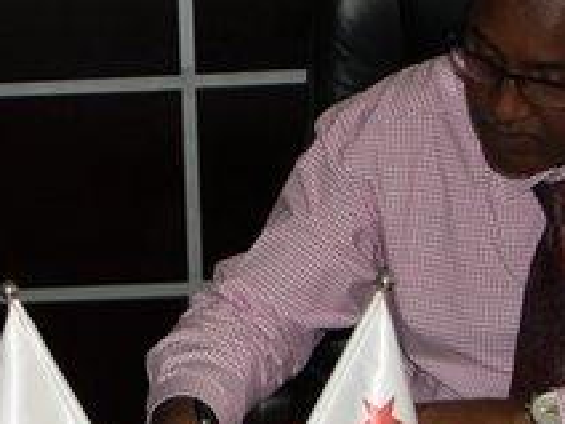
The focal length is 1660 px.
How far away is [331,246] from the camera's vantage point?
6.94 feet

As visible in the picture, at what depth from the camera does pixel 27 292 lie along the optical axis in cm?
338

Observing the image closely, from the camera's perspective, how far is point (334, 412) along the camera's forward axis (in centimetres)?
136

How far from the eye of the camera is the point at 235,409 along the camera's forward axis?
6.21 feet

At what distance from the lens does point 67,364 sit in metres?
3.42

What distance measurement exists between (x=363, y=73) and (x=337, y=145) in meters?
0.12

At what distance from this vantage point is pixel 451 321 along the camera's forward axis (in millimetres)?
2120

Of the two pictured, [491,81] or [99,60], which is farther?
[99,60]

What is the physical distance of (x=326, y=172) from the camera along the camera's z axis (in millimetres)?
2143

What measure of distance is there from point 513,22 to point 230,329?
1.58 feet

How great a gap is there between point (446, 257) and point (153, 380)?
1.43 ft

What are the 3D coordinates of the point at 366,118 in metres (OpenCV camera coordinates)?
(0.10, -0.12, 2.13)

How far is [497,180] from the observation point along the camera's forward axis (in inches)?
82.0

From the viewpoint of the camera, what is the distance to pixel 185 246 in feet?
11.1

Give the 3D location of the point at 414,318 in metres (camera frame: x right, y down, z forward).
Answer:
(0.17, 0.14, 2.13)

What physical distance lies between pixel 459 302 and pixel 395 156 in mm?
201

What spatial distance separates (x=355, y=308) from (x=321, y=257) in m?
0.09

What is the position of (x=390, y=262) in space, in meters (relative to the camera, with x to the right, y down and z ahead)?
(0.14, 0.06, 2.14)

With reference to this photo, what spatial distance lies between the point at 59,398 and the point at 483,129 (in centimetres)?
80
